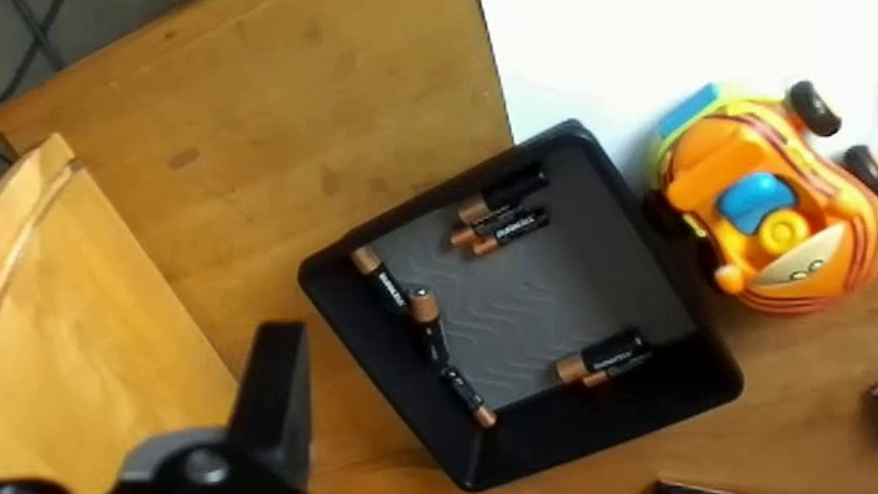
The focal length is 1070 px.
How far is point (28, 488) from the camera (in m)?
0.109
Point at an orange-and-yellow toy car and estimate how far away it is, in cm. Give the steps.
Pixel: (789, 213)
Edges: (688, 100), (853, 290)
Size in pixels = sqrt((853 - 688)^2 + (290 - 100)^2) = 252 px
Actual size: about 11.5 cm
Depth = focal length * actual size / size in pixels = 1070 * 11.5 / 252 = 48.8 cm
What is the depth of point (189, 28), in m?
0.555
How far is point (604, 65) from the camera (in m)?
0.516
